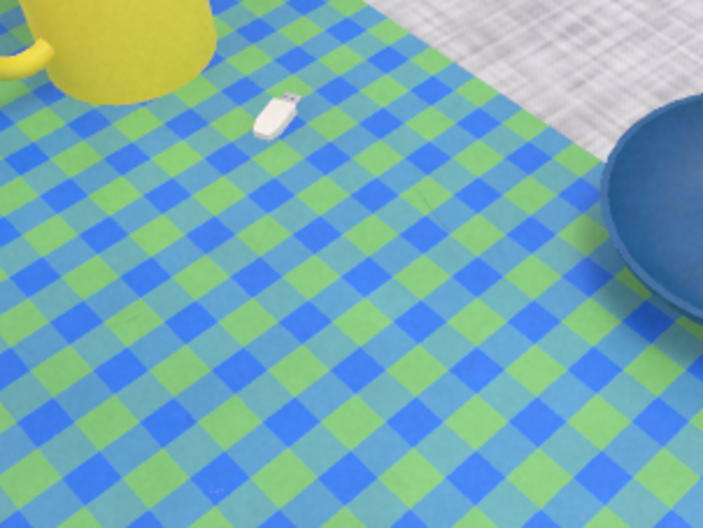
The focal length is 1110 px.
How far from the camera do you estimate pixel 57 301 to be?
0.428 m

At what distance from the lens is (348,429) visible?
380 millimetres

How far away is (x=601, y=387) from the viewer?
1.245 ft

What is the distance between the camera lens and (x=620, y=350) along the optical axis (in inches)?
15.28

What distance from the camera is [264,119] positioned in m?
0.472

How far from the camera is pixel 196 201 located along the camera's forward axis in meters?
0.453

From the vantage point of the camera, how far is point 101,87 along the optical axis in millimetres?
486
